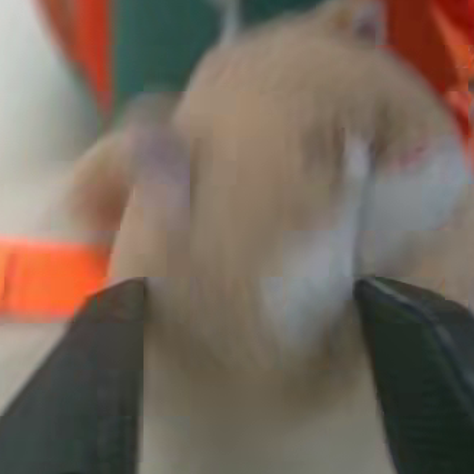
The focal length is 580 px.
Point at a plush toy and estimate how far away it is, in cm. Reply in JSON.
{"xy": [303, 170], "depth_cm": 9.0}
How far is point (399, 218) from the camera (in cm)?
9.9
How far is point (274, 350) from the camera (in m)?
0.091
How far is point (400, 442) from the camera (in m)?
0.080
